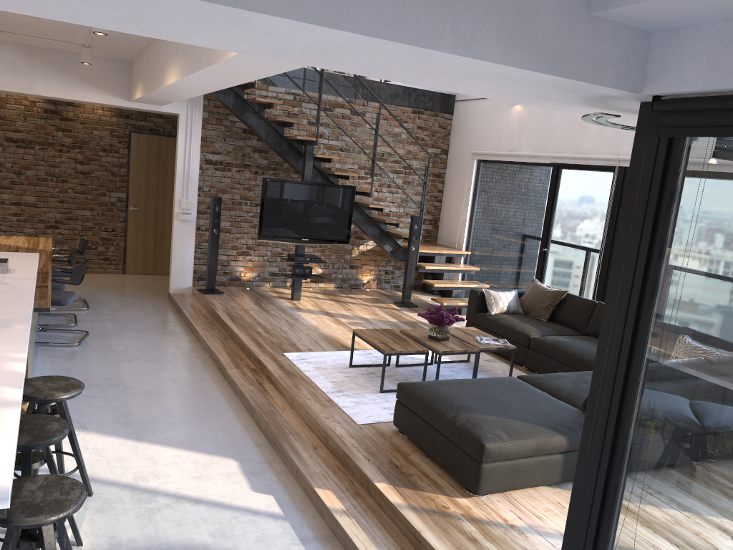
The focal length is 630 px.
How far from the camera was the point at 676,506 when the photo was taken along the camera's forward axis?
2014 millimetres

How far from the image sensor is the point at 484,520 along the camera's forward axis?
3.32 meters

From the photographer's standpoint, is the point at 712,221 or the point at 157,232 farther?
the point at 157,232

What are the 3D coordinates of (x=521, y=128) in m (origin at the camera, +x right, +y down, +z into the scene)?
(1.97, -1.99, 8.08)

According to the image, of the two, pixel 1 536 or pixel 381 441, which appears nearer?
pixel 1 536

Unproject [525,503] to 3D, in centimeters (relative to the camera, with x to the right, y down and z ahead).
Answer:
(89, 122, 356)

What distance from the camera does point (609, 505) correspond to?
2.23 metres

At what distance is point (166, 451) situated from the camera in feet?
13.6

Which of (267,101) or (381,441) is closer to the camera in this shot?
(381,441)

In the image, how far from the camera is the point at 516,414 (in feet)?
12.6

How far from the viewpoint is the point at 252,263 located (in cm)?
858

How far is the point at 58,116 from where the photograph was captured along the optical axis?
8.76 metres

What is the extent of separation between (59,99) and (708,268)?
7517 mm

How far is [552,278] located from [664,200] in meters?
5.74

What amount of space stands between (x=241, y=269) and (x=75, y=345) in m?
2.83

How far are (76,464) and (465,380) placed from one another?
2478mm

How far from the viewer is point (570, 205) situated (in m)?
7.40

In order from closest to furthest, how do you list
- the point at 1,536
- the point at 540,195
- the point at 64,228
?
the point at 1,536 → the point at 540,195 → the point at 64,228

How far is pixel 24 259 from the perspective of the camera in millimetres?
5242

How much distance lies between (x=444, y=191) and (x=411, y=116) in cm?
124

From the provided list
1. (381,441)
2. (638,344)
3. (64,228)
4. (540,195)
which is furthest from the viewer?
(64,228)

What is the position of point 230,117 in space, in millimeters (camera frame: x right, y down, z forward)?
(-1724, -2121, 8066)

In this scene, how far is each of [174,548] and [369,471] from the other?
3.77 ft
